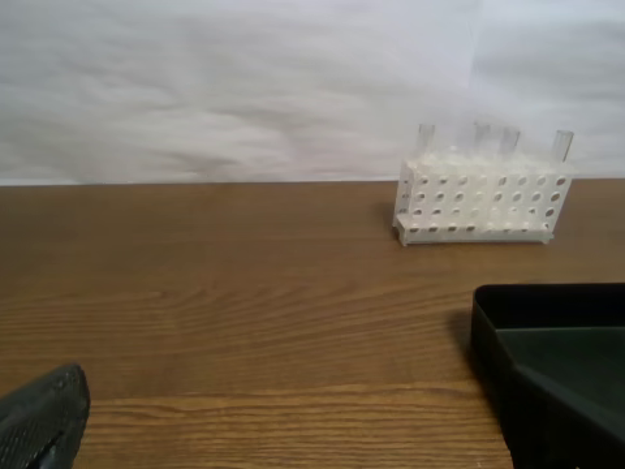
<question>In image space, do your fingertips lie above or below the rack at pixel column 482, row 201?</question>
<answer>below</answer>
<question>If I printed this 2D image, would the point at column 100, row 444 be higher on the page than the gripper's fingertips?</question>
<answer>no</answer>
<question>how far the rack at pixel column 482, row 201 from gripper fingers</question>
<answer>around 442 millimetres</answer>
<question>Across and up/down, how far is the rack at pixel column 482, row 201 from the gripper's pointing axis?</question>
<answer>205 millimetres right, then 102 millimetres down</answer>
